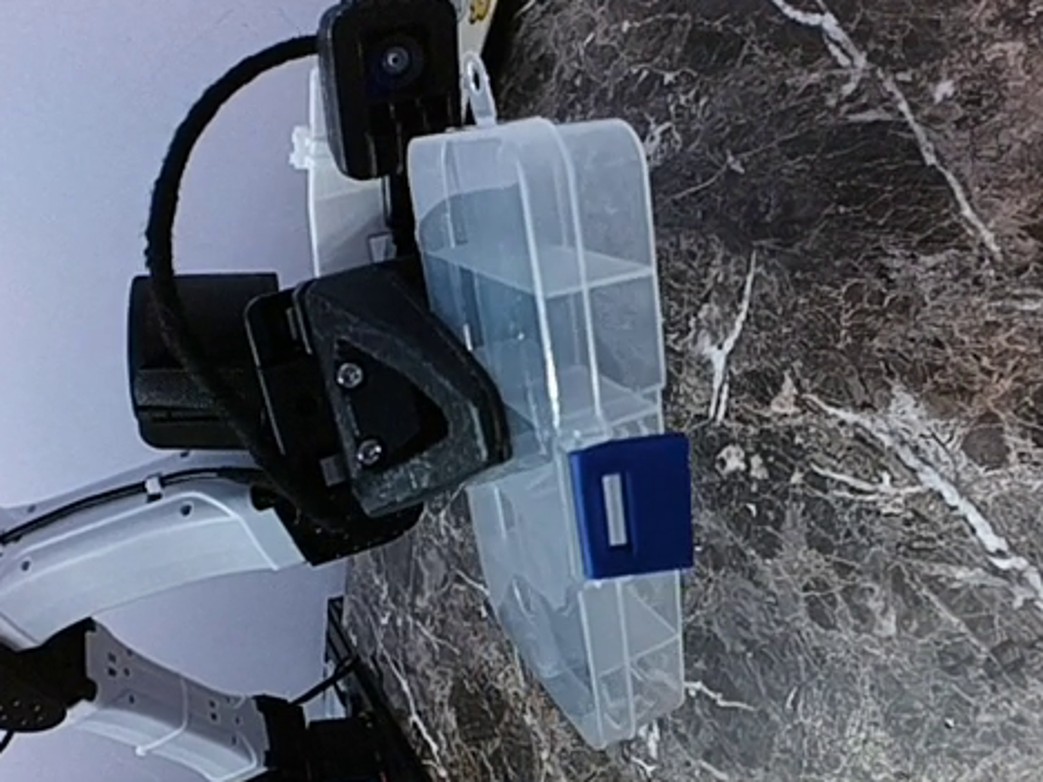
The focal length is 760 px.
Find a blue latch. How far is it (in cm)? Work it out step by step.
Position in the image: (634, 504)
Endpoints: (576, 514), (689, 500)
Size in the image = sqrt((689 - 576)**2 + (514 - 500)**2) = 114 px
Actual size ~ 1.9 cm
Distance = focal length * actual size / size in the image = 760 * 1.9 / 114 = 12.7 cm
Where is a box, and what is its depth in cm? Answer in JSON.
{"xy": [558, 317], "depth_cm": 11.3}
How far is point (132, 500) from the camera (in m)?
0.31
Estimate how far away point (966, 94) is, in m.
0.20
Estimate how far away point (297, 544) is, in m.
0.33
